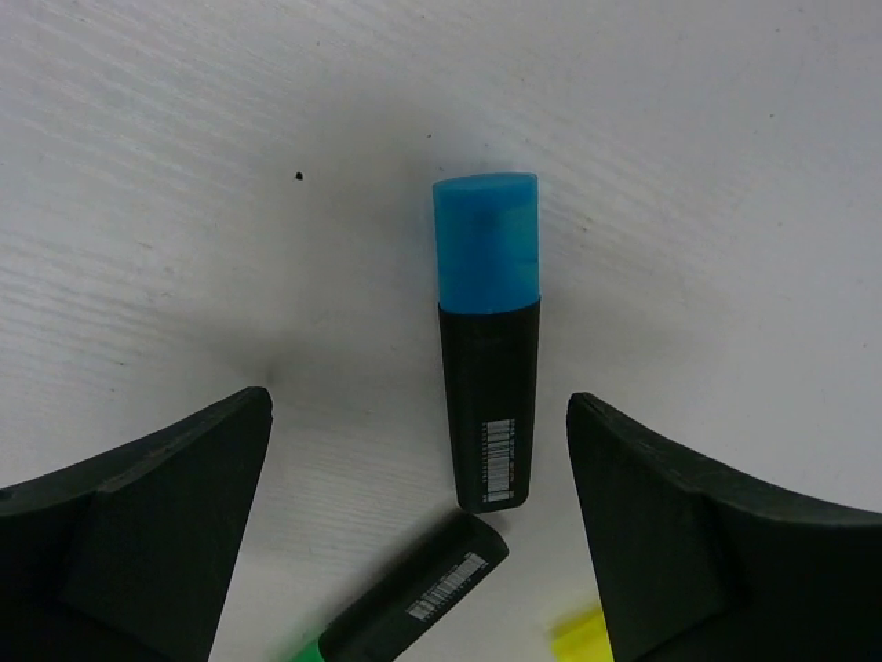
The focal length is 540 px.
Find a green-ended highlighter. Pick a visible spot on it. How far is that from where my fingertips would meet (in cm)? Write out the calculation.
Where the fingertips would meet: at (415, 401), depth ≈ 14.9 cm
Green-ended highlighter: at (455, 557), depth ≈ 18.0 cm
Ahead = object depth - fingertip depth = 18.0 - 14.9 = 3.1 cm
Right of the fingertips ≈ 1.2 cm
Down from the fingertips ≈ 5.6 cm
Distance = √(ahead² + right² + down²) = √(3.1² + 1.2² + 5.6²) = 6.5 cm
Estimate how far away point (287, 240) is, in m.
0.137
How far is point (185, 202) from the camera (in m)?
0.129
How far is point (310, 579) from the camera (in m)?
0.188
